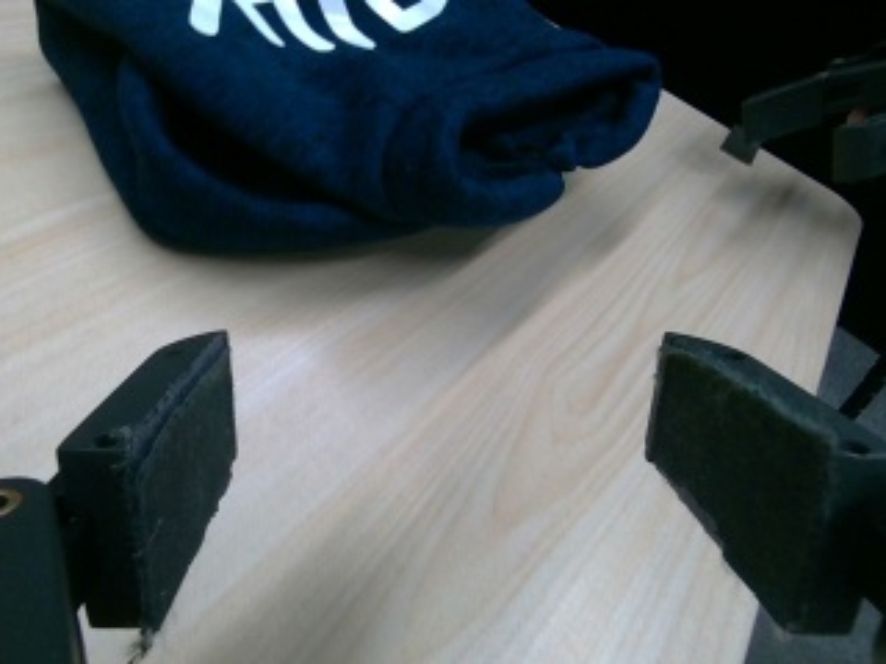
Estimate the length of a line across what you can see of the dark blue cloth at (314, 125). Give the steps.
Physical size ≈ 20.9 cm
Edge pixels: (87, 125), (646, 125)
Size in the image = 646 - 87 = 559 px
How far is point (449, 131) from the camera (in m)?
0.182
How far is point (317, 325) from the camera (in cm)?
18.8
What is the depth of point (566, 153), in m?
0.215
